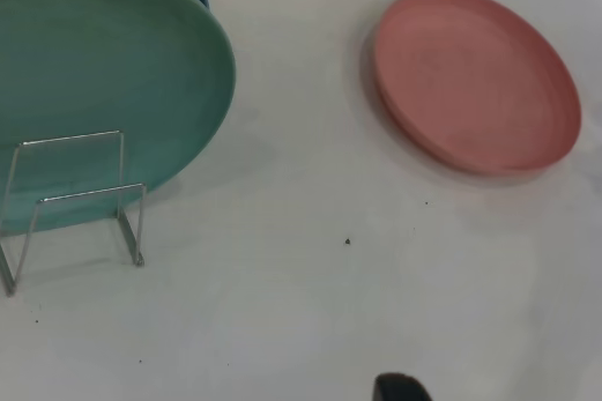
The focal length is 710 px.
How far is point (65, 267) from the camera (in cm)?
45.6
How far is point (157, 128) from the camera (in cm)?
43.8
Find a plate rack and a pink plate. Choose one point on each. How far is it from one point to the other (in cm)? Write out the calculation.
Plate rack: at (87, 194), depth ≈ 45.4 cm
Pink plate: at (476, 75), depth ≈ 63.3 cm
Gap across the image ≈ 33.1 cm
Depth gap = 63.3 − 45.4 = 17.9 cm
Total distance = √(gap across the image² + depth gap²) = √(33.1² + 17.9²) = 37.6 cm
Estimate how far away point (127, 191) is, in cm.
46.7
